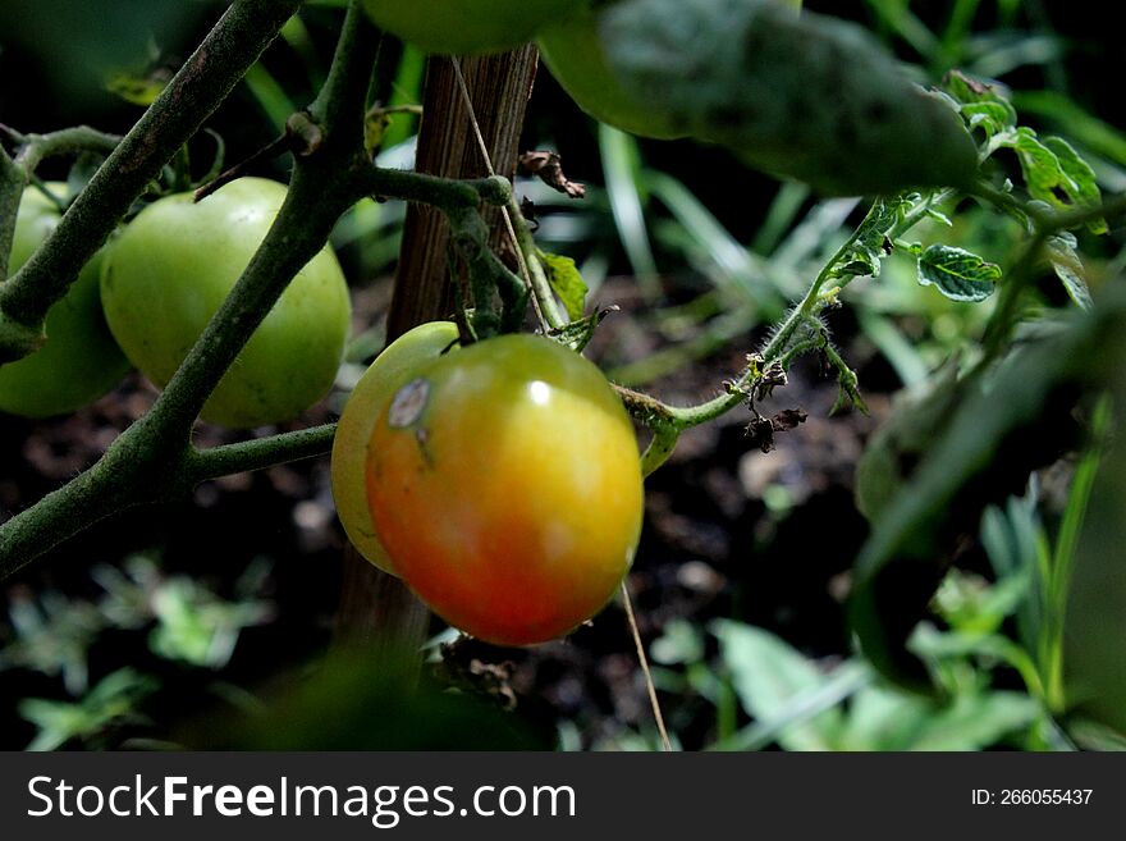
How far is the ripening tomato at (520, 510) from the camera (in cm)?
32.0
